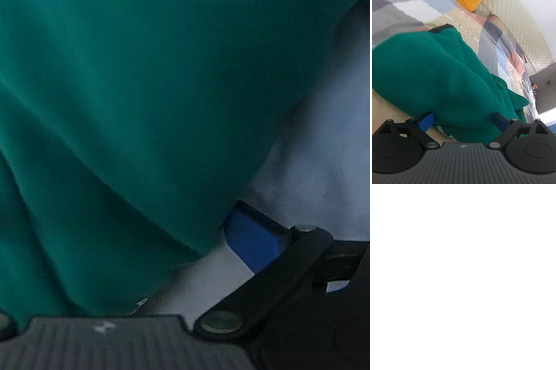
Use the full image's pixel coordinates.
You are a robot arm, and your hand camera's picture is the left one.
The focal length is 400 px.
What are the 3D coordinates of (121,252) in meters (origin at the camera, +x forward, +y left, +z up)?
(0.134, 0.021, -0.024)

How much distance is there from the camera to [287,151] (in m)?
0.136

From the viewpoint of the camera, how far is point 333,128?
120 millimetres

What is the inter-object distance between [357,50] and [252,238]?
64 mm

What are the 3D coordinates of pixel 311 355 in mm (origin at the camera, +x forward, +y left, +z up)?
(55, -20, -27)

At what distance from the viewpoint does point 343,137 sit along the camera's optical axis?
0.386 feet

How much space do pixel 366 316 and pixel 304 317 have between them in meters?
0.012

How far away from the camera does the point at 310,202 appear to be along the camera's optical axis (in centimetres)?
13.3

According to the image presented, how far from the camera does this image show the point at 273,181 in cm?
14.4

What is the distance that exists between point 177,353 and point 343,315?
0.030m

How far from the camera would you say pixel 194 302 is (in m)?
0.188

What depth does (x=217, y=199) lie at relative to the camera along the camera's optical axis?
0.119m

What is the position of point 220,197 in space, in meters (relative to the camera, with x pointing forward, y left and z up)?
(0.119, -0.011, -0.004)

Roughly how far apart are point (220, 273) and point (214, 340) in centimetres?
11.3

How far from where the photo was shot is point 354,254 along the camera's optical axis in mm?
90

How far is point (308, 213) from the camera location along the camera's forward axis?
135 millimetres
